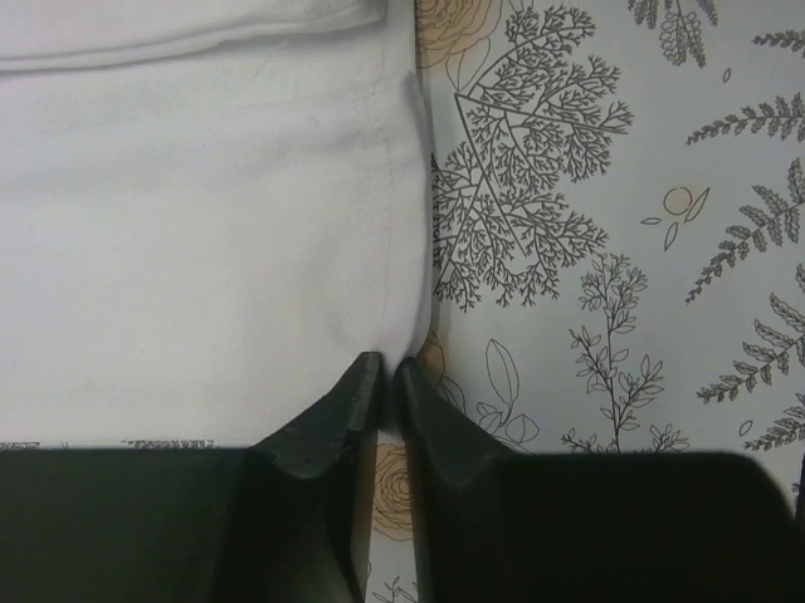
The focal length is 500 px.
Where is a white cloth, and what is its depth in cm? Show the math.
Pixel: (214, 212)
Endpoints: (215, 52), (215, 439)
Span in the image = 439 - 52 = 387 px
Physical span ≈ 12.4 cm
Distance = focal length * physical span / span in the image = 500 * 12.4 / 387 = 16.0 cm
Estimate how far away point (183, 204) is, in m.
0.157
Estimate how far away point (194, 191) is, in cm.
15.5
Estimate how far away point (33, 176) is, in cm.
16.4
